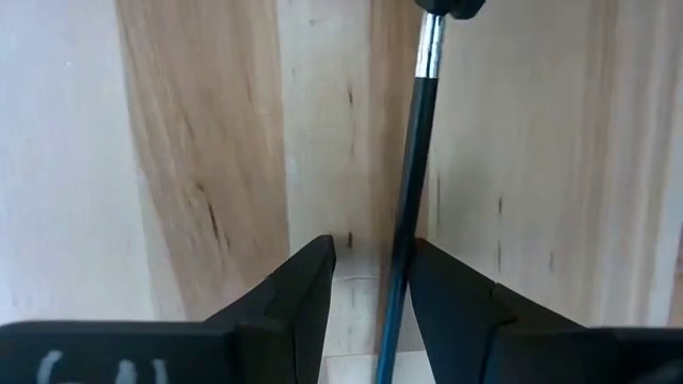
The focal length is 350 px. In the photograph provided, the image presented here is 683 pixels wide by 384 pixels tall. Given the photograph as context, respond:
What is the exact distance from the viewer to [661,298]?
4.66 inches

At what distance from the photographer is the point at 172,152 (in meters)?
0.099

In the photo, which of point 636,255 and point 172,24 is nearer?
point 172,24

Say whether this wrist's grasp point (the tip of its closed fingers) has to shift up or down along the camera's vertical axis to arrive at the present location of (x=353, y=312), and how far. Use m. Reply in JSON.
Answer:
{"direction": "down", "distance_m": 0.019}

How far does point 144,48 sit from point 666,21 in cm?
15.0

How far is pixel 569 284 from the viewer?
115 mm

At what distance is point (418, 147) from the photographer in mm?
89

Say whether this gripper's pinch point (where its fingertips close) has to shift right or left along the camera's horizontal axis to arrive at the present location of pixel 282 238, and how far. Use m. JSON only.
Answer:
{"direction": "left", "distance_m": 0.029}

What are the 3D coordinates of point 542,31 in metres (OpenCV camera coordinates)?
(0.058, -0.048, 0.099)

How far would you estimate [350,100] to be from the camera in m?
0.100

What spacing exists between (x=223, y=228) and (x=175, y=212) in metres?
0.015

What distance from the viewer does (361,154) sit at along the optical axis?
103 mm

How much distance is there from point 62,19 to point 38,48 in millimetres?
10

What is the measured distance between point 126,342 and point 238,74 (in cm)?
8.0

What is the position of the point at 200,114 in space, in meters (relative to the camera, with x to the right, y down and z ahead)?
(-0.041, -0.023, 0.098)

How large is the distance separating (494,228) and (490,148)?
1.01 inches

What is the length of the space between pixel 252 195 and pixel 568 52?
0.337ft

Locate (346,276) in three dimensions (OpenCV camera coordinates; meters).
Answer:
(0.001, 0.026, 0.110)

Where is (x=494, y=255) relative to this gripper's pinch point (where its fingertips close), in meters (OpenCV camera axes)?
(0.039, 0.001, 0.002)

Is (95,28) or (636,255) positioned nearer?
(95,28)

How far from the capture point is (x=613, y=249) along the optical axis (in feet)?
0.373

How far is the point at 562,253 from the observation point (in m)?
0.113

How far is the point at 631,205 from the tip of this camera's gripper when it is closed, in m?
0.085

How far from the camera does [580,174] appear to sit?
4.26 inches
